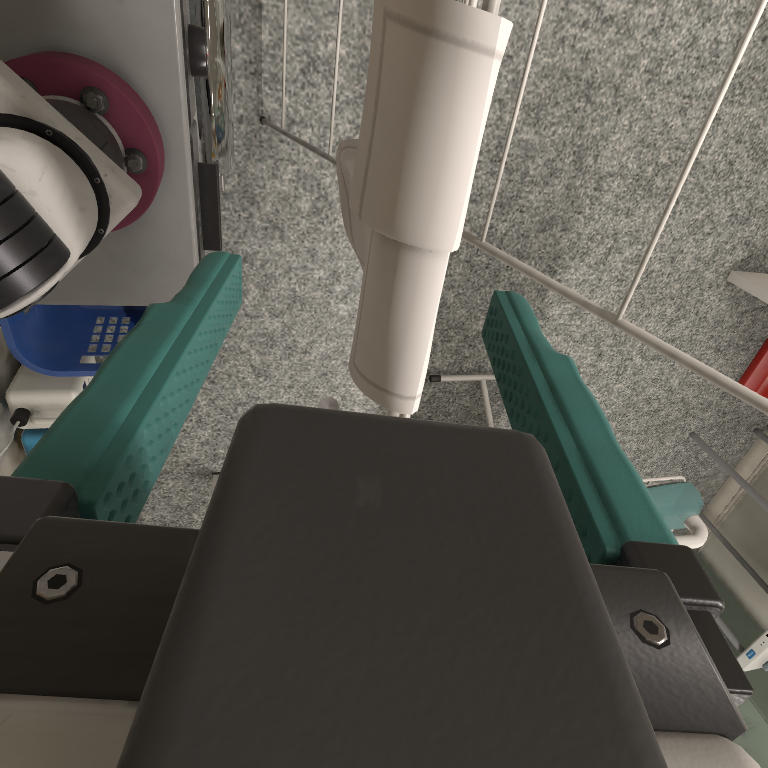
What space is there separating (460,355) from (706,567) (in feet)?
7.630

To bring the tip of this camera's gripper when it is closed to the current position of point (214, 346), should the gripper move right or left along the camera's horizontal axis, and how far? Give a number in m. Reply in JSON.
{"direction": "left", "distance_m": 0.040}

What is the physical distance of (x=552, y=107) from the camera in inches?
58.42

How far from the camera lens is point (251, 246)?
1525mm

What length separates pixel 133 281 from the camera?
660mm

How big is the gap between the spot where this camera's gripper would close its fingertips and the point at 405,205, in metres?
0.085

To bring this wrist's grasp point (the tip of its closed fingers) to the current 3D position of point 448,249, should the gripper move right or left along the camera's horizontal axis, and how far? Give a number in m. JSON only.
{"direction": "right", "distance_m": 0.036}

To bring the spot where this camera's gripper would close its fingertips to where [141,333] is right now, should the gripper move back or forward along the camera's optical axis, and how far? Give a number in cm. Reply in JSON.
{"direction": "back", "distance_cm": 5.3}

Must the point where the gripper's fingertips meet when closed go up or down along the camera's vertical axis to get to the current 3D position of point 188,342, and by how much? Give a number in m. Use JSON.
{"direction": "down", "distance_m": 0.019}

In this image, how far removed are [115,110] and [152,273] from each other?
0.658ft

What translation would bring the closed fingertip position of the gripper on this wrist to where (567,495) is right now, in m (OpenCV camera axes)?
(0.040, 0.050, -0.069)

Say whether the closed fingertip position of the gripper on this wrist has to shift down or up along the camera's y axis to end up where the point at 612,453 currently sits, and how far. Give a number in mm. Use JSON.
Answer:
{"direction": "down", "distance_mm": 43}

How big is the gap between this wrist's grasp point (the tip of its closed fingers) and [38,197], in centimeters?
33.4

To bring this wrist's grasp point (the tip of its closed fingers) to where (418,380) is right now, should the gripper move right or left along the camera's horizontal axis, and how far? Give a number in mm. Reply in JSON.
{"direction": "right", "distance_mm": 25}

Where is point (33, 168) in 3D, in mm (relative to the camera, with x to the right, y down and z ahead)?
(-251, -154, 366)

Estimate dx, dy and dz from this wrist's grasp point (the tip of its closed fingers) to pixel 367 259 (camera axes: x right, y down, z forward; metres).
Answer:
(-0.003, -0.038, 0.108)

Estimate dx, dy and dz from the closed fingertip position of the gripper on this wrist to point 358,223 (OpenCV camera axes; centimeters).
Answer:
(-1.4, -9.5, 22.7)

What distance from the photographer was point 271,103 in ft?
4.321

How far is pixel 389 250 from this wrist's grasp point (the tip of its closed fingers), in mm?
92

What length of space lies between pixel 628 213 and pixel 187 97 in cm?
160.4
